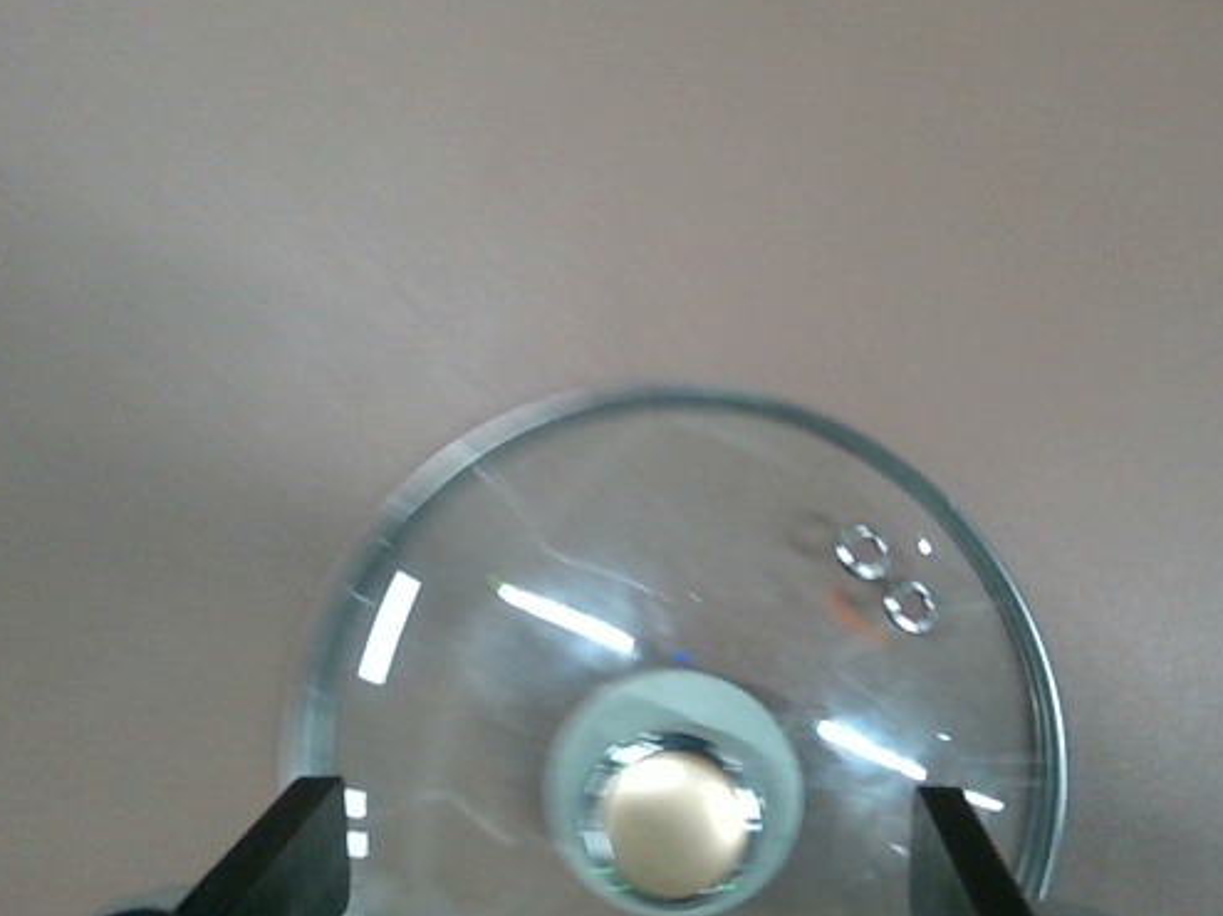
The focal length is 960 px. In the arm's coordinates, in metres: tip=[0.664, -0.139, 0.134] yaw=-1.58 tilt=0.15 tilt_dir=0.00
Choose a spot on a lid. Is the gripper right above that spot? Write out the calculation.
Lid: at (652, 649)
Going straight down, the gripper lands at: (655, 724)
Gap right in the picture ≈ -0.002 m
Gap up in the picture ≈ 0.016 m
Picture right, in the arm's axes = (cos(yaw), sin(yaw)) = (cos(-1.58), sin(-1.58)) = (-0.009, -1.000)
Picture up, in the arm's axes = (-sin(yaw), cos(yaw)) = (1.000, -0.009)
Move = gap right × picture right + gap up × picture up = -0.002 × (-0.009, -1.000) + 0.016 × (1.000, -0.009) = (0.016, 0.002) m
New position = tip + move = (0.664, -0.139) + (0.016, 0.002) = (0.680, -0.137) m
Length of the move = √(0.016² + 0.002²) = 0.016 m
Lined up (within 0.02 m)? 0.016 < 0.02, so yes
